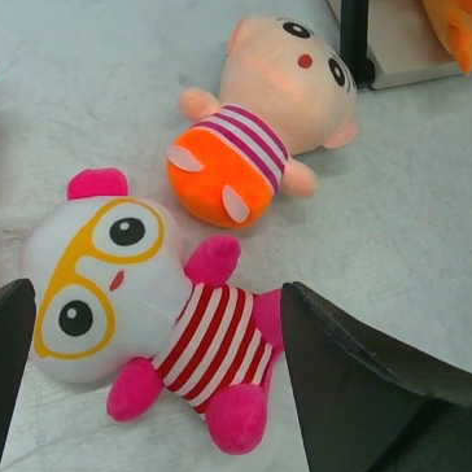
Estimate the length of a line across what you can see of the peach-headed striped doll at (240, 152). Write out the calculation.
Actual size ≈ 16.4 cm
Edges: (192, 214), (327, 43)
Size in the image = √((327 - 192)² + (214 - 43)²) = 218 px
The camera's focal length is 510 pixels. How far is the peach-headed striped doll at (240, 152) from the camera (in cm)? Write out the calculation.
Depth = focal length × actual size / size in the image = 510 × 16.4 / 218 = 38.4 cm
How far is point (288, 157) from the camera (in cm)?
37.8
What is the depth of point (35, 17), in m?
0.454
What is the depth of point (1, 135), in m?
0.410
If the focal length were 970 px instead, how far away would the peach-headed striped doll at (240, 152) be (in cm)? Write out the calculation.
Depth = focal length × actual size / size in the image = 970 × 16.4 / 218 = 73.0 cm
